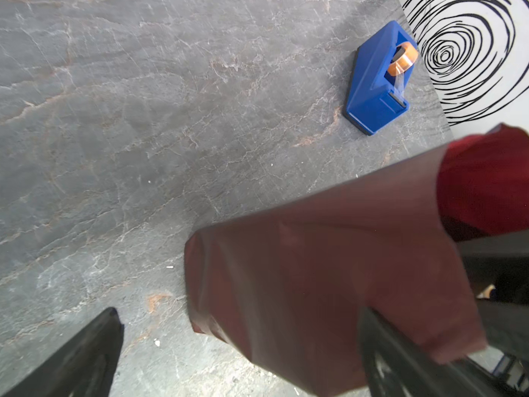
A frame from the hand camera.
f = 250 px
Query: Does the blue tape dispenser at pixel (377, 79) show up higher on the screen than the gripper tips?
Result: yes
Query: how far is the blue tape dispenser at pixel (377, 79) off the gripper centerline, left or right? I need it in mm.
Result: 191 mm right
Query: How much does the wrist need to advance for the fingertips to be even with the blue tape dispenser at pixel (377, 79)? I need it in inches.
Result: 12.1 in
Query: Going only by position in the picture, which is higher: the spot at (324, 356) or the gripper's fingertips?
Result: the gripper's fingertips
